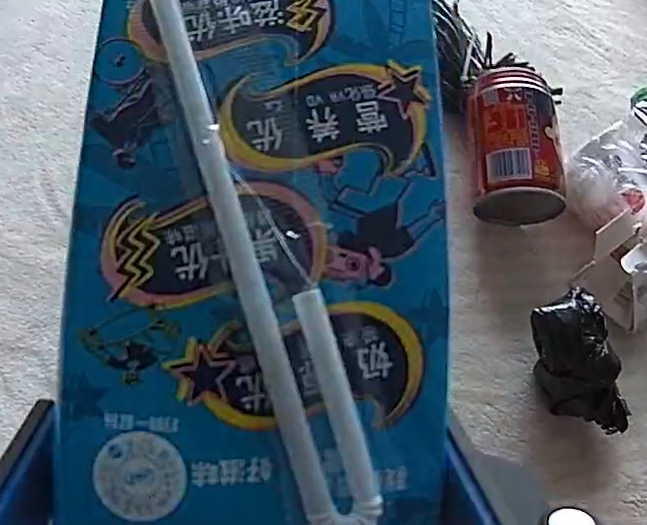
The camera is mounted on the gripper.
The flat blue cardboard drink carton at (x=252, y=246) appears at a camera distance of 93 mm.
Along the camera's viewing axis, the spot at pixel (x=96, y=142) is 94 mm out.
The distance between the lens and the spot at pixel (x=29, y=196) is 351 mm.
